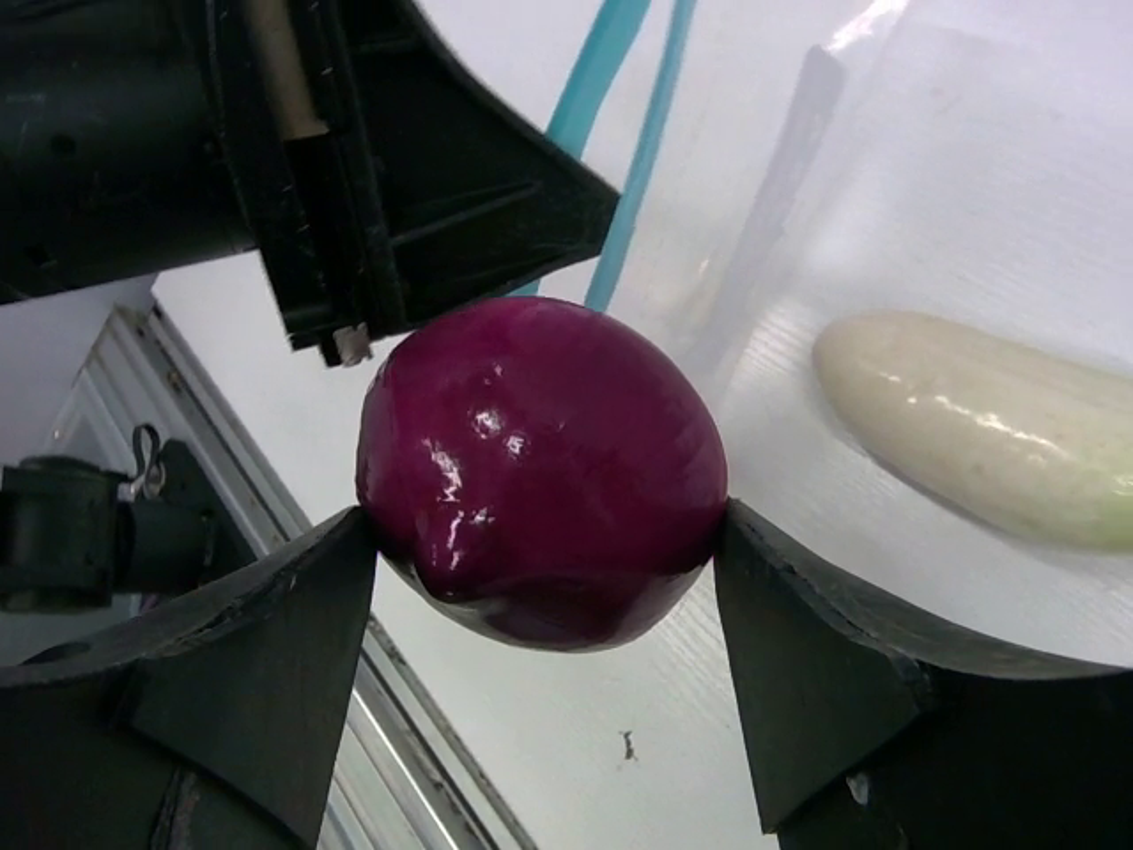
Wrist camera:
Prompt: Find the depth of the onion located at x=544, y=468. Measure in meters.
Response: 0.118 metres, roughly.

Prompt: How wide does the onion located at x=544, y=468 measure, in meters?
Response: It's about 0.073 metres across.

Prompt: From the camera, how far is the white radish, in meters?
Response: 0.209 metres.

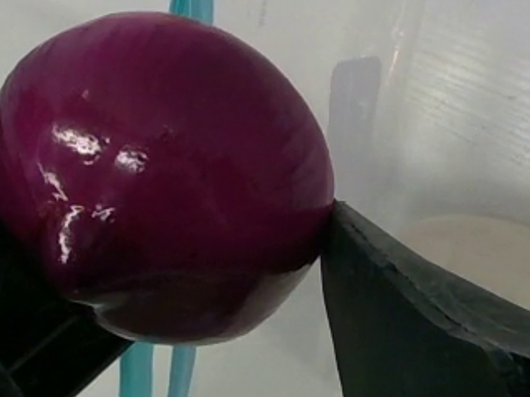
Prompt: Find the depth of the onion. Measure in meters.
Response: 0.117 metres, roughly.

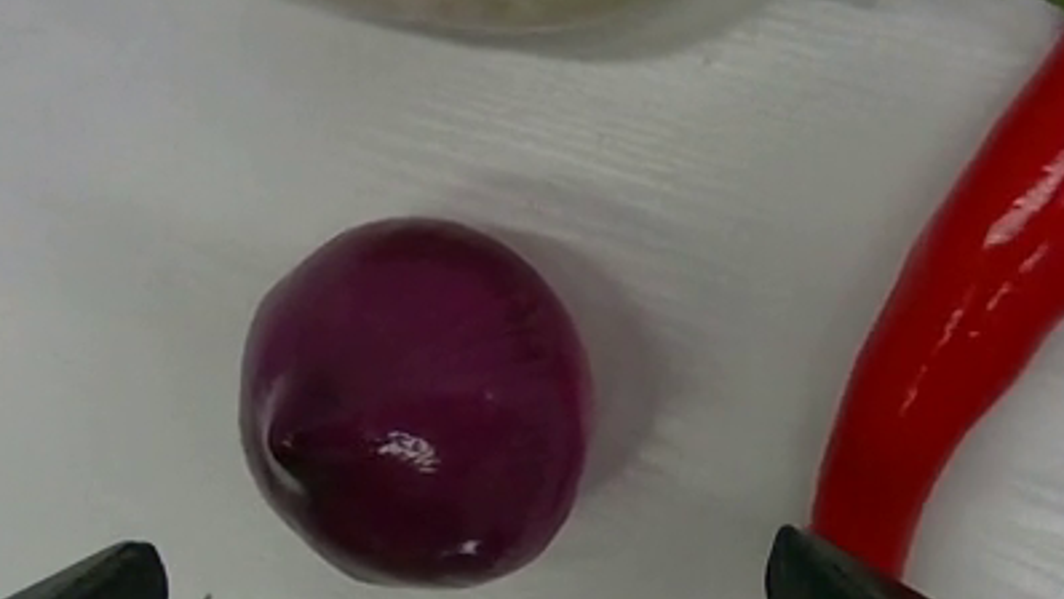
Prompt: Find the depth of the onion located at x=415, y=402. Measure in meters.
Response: 0.189 metres, roughly.

